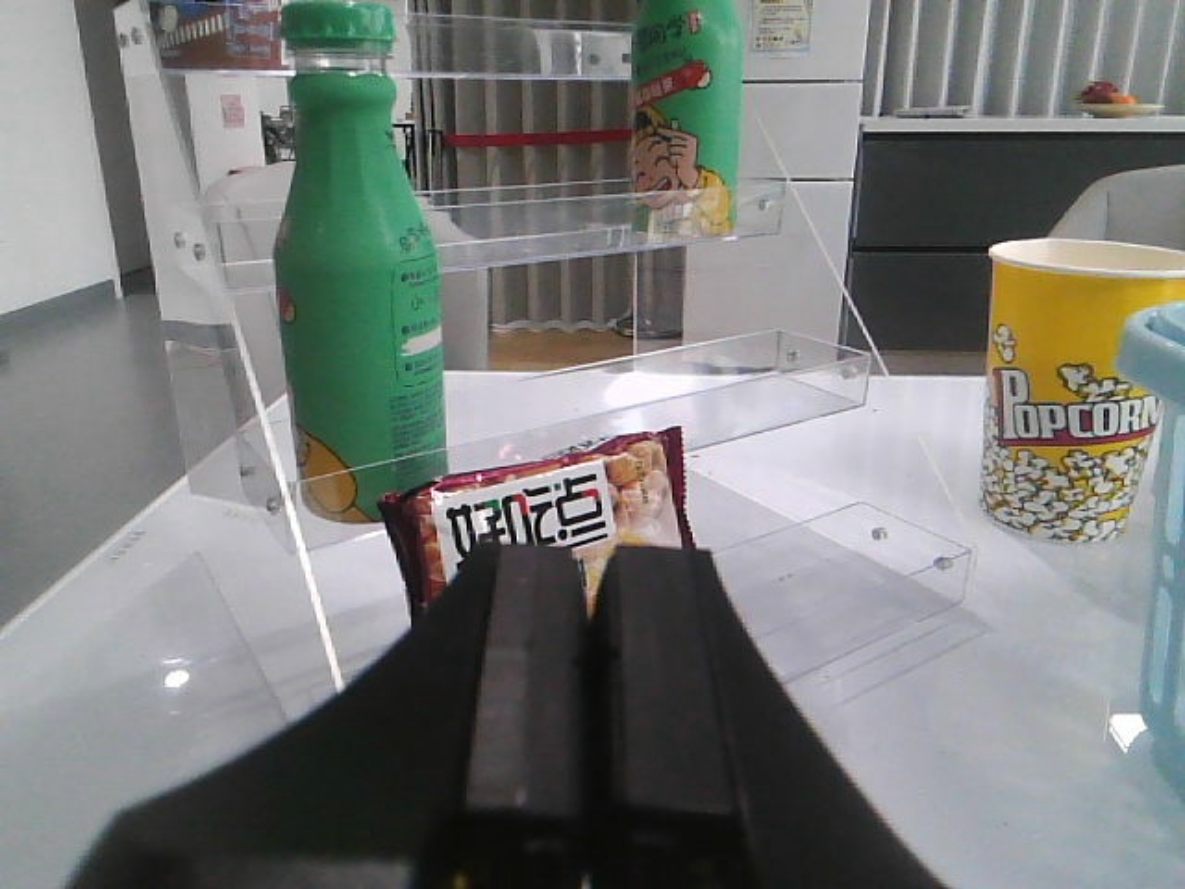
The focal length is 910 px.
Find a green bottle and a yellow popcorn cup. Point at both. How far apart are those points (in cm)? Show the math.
Green bottle: at (356, 278), depth ≈ 35.2 cm
Yellow popcorn cup: at (1078, 389), depth ≈ 53.8 cm
Offset in the image plane ≈ 37.9 cm
Depth offset = 53.8 − 35.2 = 18.6 cm
Distance = √(offset in the image plane² + depth offset²) = √(37.9² + 18.6²) = 42.2 cm
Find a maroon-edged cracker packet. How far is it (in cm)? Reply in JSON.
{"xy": [541, 525], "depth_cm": 37.0}
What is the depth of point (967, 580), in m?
0.53
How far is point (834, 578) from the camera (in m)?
0.54
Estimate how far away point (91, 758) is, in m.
0.40
